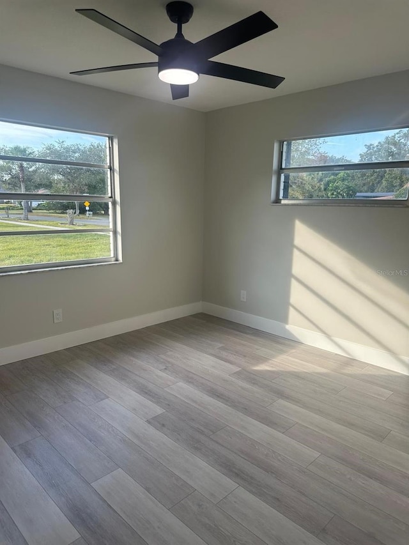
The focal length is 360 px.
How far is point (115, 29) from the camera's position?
65.2 inches

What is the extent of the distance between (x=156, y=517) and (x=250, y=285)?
9.17ft

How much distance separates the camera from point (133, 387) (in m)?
2.80

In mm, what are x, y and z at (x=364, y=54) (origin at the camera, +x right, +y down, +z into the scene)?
(1106, -1506, 2492)

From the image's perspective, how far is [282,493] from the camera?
1813 mm

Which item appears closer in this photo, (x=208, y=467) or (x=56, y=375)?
(x=208, y=467)

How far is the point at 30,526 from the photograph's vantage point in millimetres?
1601

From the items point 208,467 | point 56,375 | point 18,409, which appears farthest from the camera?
point 56,375

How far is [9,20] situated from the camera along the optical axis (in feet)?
6.82

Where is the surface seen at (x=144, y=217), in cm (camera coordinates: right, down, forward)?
(-66, -60, 394)

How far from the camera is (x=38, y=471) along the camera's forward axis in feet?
6.31

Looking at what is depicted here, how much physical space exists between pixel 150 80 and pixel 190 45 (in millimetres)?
1439

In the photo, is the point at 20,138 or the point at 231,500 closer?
the point at 231,500

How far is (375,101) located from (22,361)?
3.74m

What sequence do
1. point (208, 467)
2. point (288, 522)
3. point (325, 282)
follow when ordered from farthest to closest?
1. point (325, 282)
2. point (208, 467)
3. point (288, 522)

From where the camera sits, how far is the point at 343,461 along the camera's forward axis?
2051 millimetres

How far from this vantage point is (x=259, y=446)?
2158mm

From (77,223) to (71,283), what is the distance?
0.58 meters

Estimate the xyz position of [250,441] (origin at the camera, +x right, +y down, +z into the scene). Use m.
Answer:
(0.28, 1.03, 2.20)

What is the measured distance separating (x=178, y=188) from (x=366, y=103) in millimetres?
2092

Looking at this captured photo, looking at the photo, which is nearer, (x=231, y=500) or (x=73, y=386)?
(x=231, y=500)

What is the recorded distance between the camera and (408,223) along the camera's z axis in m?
2.95

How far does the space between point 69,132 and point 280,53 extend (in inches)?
78.3
